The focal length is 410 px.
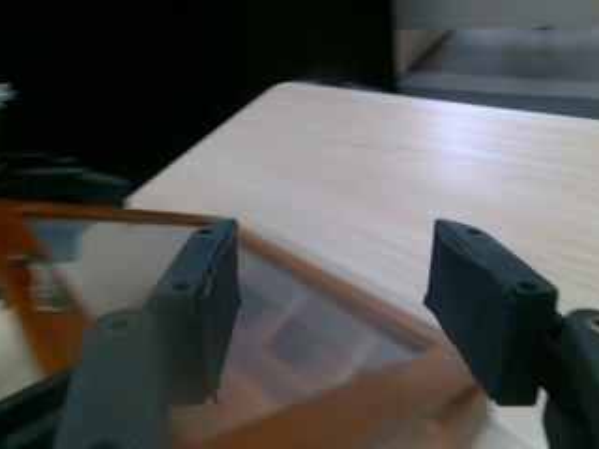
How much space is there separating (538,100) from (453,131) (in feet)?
4.193

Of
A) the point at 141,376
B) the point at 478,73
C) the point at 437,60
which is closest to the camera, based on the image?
the point at 141,376

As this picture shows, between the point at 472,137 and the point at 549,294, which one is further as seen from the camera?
the point at 472,137

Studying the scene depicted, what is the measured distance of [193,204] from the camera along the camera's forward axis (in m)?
0.526

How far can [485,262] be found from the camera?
0.274 ft

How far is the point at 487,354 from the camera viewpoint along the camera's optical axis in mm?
80

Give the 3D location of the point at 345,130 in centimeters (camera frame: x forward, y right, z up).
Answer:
(53.3, 6.0, 12.4)

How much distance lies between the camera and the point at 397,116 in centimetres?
51.5

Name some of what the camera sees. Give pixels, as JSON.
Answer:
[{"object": "lid", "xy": [277, 337]}]

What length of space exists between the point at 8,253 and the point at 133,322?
194 mm

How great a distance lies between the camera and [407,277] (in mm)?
339

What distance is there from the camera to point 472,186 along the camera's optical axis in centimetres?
38.8

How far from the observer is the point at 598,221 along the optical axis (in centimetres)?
31.7

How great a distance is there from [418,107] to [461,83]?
140.5 cm

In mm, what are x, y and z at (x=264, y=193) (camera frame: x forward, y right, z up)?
(492, -42, 37)

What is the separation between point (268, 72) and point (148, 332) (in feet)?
4.458

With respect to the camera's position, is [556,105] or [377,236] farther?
[556,105]

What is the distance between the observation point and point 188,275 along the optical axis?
0.255 ft
